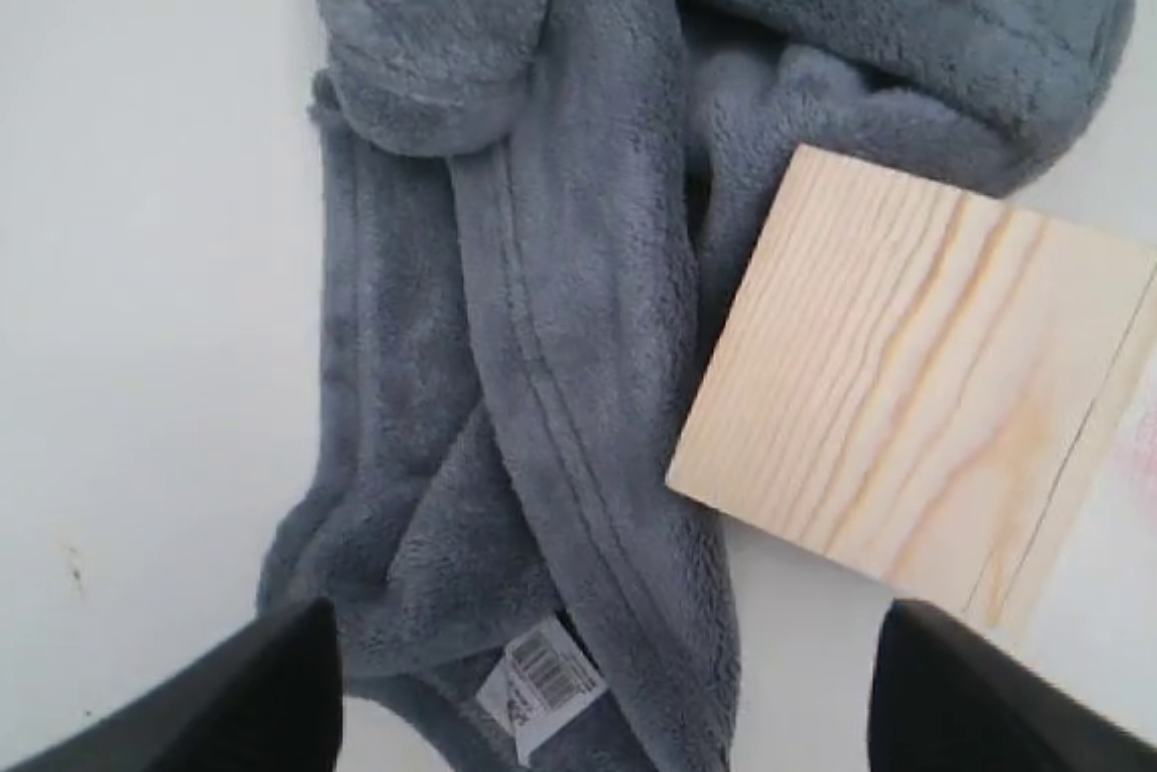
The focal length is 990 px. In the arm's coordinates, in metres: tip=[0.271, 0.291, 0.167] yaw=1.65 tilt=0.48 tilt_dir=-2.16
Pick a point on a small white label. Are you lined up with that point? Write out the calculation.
Small white label: at (543, 684)
Where the gripper would land: (822, 527)
Offset right in the picture ≈ -0.082 m
Offset up in the picture ≈ -0.054 m
Picture right, in the arm's axes = (cos(yaw), sin(yaw)) = (cos(1.65), sin(1.65)) = (-0.079, 0.997)
Picture up, in the arm's axes = (-sin(yaw), cos(yaw)) = (-0.997, -0.079)
Move = offset right × picture right + offset up × picture up = -0.082 × (-0.079, 0.997) + (-0.054) × (-0.997, -0.079) = (0.060, -0.077) m
Target = tip + move = (0.271, 0.291) + (0.060, -0.077) = (0.331, 0.214) m
Length of the move = √(0.060² + (-0.077)²) = 0.098 m
Lined up (within 0.02 m)? 0.098 ≥ 0.02, so no
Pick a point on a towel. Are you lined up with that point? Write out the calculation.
Towel: at (557, 170)
Where the gripper would land: (822, 527)
Offset right in the picture ≈ -0.069 m
Offset up in the picture ≈ 0.097 m
Picture right, in the arm's axes = (cos(yaw), sin(yaw)) = (cos(1.65), sin(1.65)) = (-0.079, 0.997)
Picture up, in the arm's axes = (-sin(yaw), cos(yaw)) = (-0.997, -0.079)
Move = offset right × picture right + offset up × picture up = -0.069 × (-0.079, 0.997) + 0.097 × (-0.997, -0.079) = (-0.091, -0.076) m
Target = tip + move = (0.271, 0.291) + (-0.091, -0.076) = (0.180, 0.215) m
Length of the move = √((-0.091)² + (-0.076)²) = 0.119 m
Lined up (within 0.02 m)? 0.119 ≥ 0.02, so no
